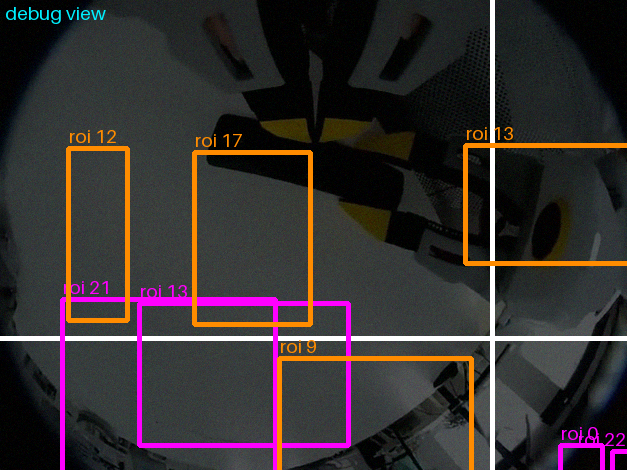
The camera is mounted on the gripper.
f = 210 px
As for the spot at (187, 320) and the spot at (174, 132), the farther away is the spot at (187, 320).
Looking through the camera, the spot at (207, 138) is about 12 centimeters away.
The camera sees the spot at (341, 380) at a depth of 25 centimeters.
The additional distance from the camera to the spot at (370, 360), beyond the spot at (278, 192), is 10 centimeters.
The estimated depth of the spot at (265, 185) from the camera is 14 centimeters.
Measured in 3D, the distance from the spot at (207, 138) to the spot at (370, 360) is 32 centimeters.
